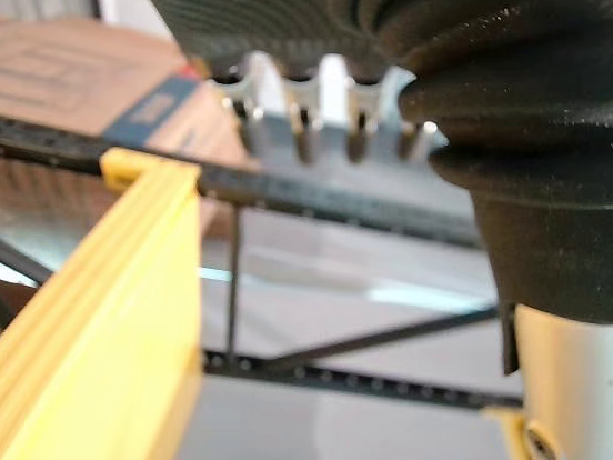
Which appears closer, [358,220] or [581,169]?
[581,169]

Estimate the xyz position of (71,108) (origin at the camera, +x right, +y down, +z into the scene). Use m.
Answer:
(-0.392, -0.203, 0.575)

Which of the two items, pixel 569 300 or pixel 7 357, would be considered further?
pixel 7 357

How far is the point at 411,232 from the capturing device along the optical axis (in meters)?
0.43

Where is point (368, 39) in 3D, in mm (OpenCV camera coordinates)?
(13, -40, 71)

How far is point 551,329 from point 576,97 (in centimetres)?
5.5

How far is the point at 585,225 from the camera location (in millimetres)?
62

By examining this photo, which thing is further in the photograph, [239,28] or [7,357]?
[7,357]

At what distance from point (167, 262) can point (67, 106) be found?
1.373 feet

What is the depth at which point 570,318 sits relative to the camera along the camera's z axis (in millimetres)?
73

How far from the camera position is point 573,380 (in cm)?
7.9

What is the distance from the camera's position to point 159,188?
35.9 centimetres

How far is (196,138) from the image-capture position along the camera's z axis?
0.69m

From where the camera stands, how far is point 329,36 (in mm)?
74

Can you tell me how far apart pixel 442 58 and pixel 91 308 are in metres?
0.27

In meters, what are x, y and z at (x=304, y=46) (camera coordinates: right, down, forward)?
(0.000, -0.043, 0.078)

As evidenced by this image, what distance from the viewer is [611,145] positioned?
2.04 inches

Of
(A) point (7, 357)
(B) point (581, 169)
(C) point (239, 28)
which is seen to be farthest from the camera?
(A) point (7, 357)

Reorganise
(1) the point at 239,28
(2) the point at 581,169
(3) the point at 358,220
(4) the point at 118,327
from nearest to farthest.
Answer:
(2) the point at 581,169 → (1) the point at 239,28 → (4) the point at 118,327 → (3) the point at 358,220

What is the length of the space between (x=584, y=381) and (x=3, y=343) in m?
0.29

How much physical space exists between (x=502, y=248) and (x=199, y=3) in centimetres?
8.8

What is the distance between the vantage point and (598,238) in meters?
0.06
